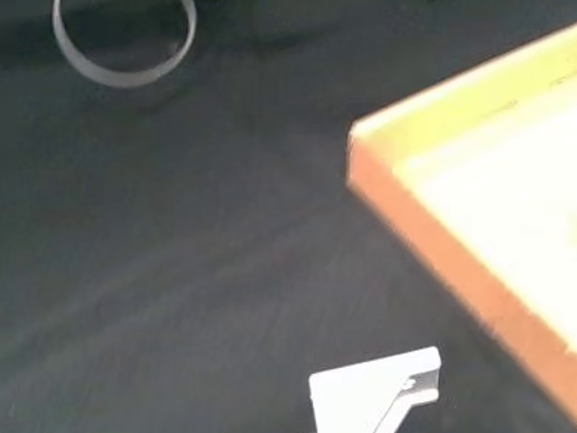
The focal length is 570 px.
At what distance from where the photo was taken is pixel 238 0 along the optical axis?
46.0 centimetres

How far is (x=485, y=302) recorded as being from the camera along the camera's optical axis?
26.0cm

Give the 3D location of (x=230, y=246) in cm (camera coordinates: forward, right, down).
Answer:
(30.5, -3.1, 1.6)

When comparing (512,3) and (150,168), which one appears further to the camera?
(512,3)

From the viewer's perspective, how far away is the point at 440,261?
280 millimetres

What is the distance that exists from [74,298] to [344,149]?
177 millimetres

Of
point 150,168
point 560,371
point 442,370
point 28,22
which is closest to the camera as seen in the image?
point 560,371

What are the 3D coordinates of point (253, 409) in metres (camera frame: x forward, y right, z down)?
(0.246, -0.016, 0.085)

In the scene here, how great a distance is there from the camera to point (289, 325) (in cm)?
27.3

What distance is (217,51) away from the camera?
418 mm

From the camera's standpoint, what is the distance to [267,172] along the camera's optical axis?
34.0 cm

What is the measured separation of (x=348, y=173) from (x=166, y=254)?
0.112 meters

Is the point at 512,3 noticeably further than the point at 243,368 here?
Yes

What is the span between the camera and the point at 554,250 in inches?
11.73

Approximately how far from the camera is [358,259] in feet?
0.978

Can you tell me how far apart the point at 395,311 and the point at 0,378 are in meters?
0.188

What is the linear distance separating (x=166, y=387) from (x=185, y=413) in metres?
0.015
